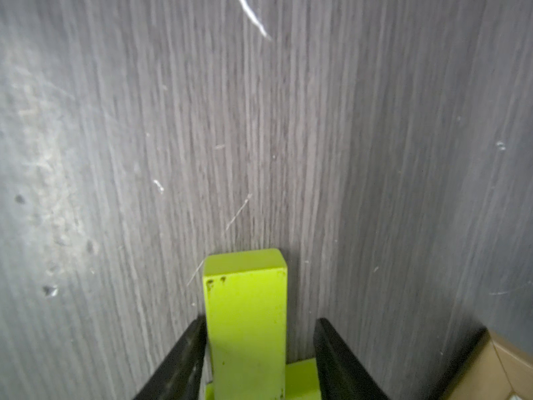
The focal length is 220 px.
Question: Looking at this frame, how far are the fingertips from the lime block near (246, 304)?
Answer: ~2.8 cm

